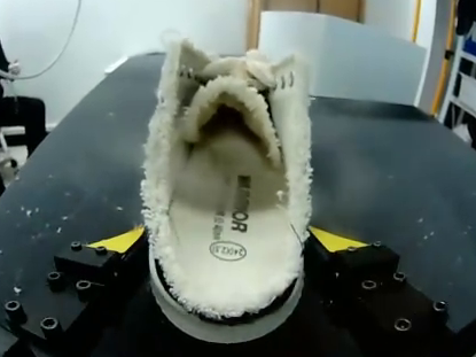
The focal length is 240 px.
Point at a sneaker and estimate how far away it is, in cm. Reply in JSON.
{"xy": [226, 163], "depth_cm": 15.3}
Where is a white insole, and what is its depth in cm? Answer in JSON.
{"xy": [236, 243], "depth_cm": 10.8}
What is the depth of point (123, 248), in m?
0.081
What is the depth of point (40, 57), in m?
1.301
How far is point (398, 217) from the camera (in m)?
0.152
